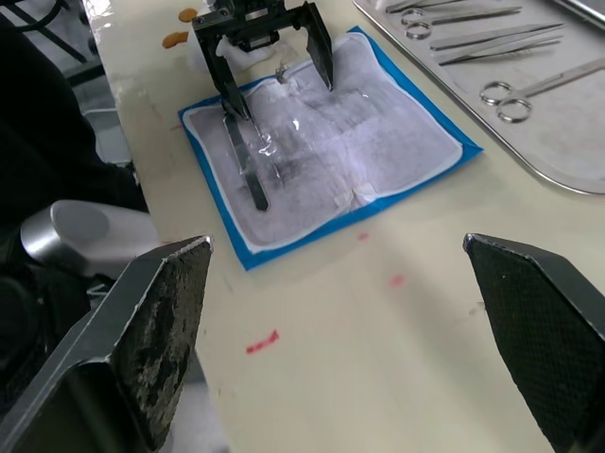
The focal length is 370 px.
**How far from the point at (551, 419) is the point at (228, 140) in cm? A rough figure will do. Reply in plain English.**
The vector from the point at (228, 140) to the point at (551, 419) has a length of 26 cm.

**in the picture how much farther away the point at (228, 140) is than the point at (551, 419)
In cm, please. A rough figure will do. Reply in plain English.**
The point at (228, 140) is more remote from the camera than the point at (551, 419) by 22 cm.

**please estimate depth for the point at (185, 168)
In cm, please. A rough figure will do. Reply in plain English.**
From where the picture was taken, the point at (185, 168) is about 28 cm away.

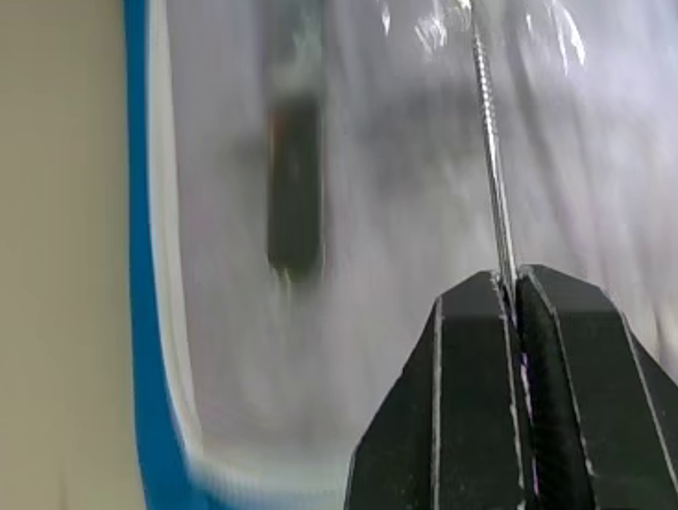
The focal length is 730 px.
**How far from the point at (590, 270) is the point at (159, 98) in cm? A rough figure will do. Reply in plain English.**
The vector from the point at (159, 98) to the point at (590, 270) has a length of 9 cm.

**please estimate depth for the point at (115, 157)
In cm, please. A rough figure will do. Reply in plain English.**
From where the picture was taken, the point at (115, 157) is about 14 cm away.

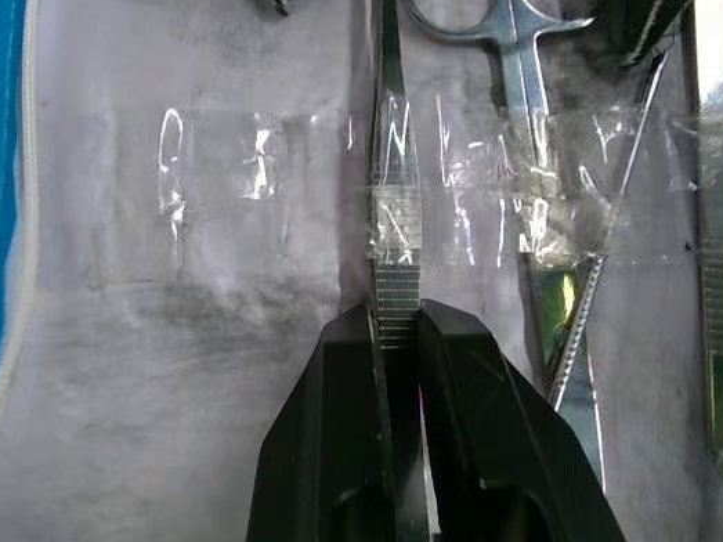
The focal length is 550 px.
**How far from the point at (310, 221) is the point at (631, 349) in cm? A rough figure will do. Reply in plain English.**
The vector from the point at (631, 349) to the point at (310, 221) has a length of 7 cm.

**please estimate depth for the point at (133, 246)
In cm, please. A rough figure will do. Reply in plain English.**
From where the picture was taken, the point at (133, 246) is about 11 cm away.

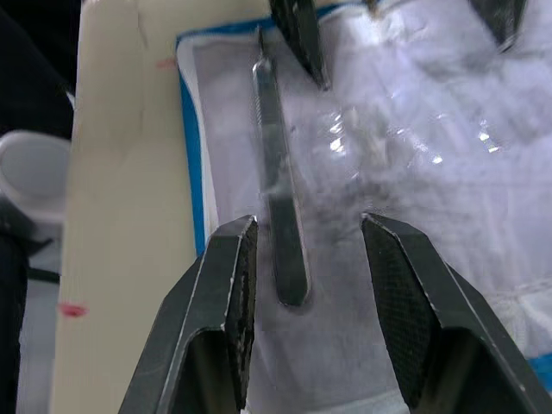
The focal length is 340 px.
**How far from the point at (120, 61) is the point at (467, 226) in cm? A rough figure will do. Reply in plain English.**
The vector from the point at (467, 226) to the point at (120, 61) has a length of 16 cm.

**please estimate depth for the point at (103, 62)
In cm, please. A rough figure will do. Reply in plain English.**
From where the picture was taken, the point at (103, 62) is about 15 cm away.

